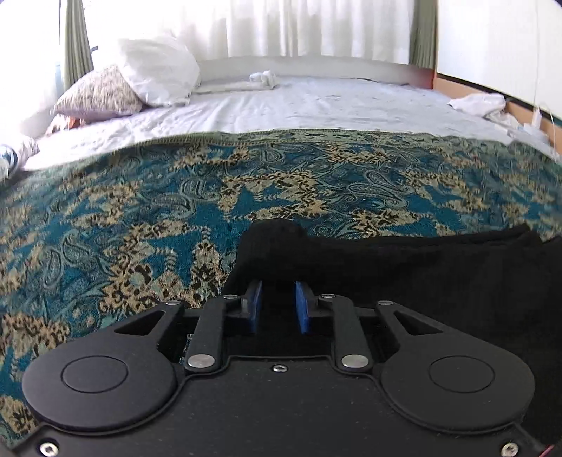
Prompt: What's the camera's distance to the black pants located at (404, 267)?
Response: 16.1 cm

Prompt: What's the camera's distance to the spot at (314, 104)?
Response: 71.9 cm

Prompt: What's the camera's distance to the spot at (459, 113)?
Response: 72.3 cm

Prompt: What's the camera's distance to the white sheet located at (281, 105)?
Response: 70.5 cm

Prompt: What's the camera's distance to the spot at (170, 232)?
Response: 23.3 cm

